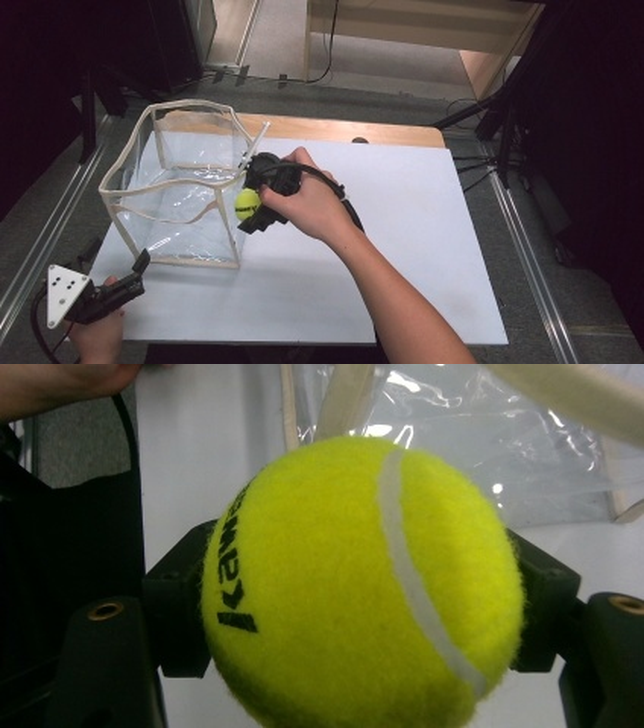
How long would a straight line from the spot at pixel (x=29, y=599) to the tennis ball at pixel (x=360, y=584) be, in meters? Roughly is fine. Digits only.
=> 0.44
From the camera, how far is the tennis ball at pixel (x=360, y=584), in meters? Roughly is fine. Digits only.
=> 0.06
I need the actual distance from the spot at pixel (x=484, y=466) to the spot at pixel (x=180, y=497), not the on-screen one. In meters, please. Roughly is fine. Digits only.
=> 0.26
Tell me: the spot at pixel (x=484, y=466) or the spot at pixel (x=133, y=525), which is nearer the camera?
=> spot at pixel (x=484, y=466)
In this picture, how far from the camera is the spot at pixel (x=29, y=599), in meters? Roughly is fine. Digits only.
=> 0.36
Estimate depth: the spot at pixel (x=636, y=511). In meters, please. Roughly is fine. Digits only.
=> 0.24
